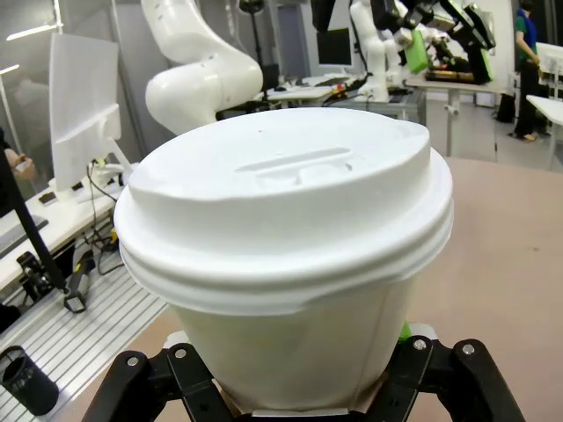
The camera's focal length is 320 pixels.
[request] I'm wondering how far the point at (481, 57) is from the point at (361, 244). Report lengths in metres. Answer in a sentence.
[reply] A string stretched from the point at (361, 244) to the point at (481, 57) would measure 0.329 m.
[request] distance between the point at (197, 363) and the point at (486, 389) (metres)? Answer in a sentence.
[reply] Going straight from the point at (197, 363) to the point at (486, 389) covers 0.091 m.
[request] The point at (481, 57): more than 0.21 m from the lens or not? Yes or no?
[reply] yes
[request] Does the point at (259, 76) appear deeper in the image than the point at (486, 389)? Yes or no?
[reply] yes
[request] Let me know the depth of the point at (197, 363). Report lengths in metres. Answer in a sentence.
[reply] The point at (197, 363) appears at a camera distance of 0.096 m.
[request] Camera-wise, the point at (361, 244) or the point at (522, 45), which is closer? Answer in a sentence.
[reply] Looking at the point at (361, 244) and the point at (522, 45), what sits nearer the lens is the point at (361, 244).
